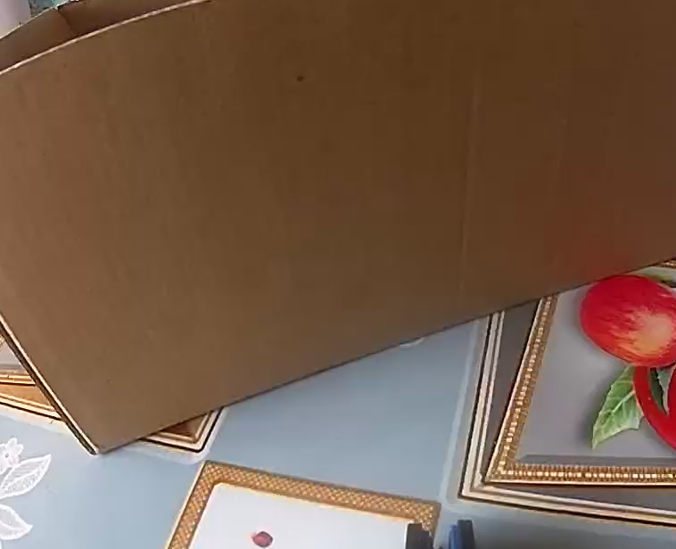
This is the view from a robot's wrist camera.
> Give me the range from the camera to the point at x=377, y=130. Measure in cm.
Estimated at 12.2 centimetres.
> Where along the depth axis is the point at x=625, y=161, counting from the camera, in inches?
Approximately 5.9 inches.
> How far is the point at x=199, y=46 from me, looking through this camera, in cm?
Roughly 9.8 centimetres from the viewpoint.
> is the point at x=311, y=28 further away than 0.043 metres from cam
Yes
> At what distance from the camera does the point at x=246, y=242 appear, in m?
It's about 0.129 metres away.
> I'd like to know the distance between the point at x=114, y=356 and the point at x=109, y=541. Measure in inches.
Close to 2.0 inches.
